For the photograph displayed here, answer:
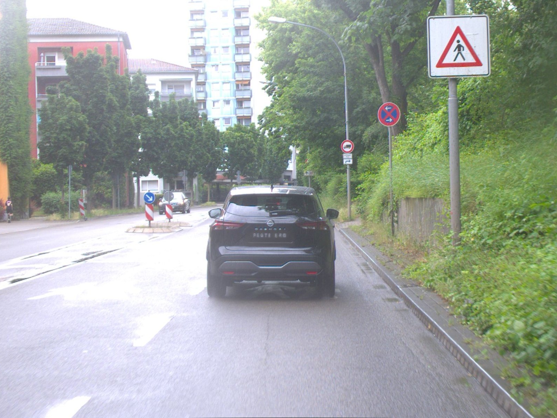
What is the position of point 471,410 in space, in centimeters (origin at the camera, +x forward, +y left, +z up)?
(842, -136, -141)

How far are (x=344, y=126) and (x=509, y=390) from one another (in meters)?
55.3

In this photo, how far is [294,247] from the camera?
1588cm

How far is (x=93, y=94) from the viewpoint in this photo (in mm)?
79031

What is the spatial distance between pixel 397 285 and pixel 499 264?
763 centimetres

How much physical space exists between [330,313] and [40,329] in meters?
3.66

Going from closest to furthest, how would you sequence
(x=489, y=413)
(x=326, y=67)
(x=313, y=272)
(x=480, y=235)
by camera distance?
1. (x=489, y=413)
2. (x=480, y=235)
3. (x=313, y=272)
4. (x=326, y=67)

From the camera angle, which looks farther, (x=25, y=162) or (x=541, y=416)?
(x=25, y=162)

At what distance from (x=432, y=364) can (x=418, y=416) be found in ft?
7.74

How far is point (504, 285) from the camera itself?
10.6 metres

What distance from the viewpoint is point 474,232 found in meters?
16.6

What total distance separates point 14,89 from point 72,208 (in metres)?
7.68

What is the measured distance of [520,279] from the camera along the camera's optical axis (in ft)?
32.9

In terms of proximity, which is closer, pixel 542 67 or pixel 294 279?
pixel 294 279

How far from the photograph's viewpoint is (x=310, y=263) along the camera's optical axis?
15.8m

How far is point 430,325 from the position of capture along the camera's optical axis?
44.6ft

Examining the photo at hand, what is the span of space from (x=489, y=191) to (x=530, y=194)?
2.03m

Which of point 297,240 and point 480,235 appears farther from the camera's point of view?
point 297,240

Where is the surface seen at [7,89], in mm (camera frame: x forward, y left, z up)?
(69513, 15808, 6899)

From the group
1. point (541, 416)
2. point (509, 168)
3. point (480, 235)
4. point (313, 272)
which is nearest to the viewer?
point (541, 416)

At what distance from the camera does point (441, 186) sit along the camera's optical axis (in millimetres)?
20808

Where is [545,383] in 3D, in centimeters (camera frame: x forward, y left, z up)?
(869, -195, -126)

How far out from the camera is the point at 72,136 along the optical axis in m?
70.0
